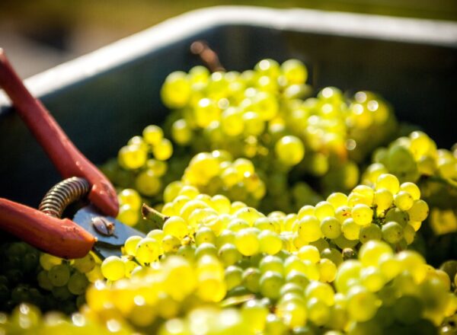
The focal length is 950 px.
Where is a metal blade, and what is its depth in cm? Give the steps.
Position in the image: (104, 231)
Endpoints: (76, 212), (123, 244)
Apparent span = √((123 − 76)² + (244 − 212)²) = 57 px
True span ≈ 3.0 cm
Depth = focal length × true span / apparent span = 950 × 3.0 / 57 = 50.0 cm
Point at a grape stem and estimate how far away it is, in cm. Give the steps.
Position in the image: (207, 55)
Endpoints: (193, 42), (222, 71)
Apparent span = √((222 − 193)² + (71 − 42)²) = 41 px
True span ≈ 2.9 cm
Depth = focal length × true span / apparent span = 950 × 2.9 / 41 = 67.2 cm
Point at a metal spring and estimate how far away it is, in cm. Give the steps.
Position in the image: (63, 196)
Endpoints: (41, 211), (86, 180)
Apparent span = √((86 − 41)² + (211 − 180)²) = 55 px
True span ≈ 2.9 cm
Depth = focal length × true span / apparent span = 950 × 2.9 / 55 = 50.1 cm
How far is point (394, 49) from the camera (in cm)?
67.1
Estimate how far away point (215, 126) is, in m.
0.604
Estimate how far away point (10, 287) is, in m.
0.506
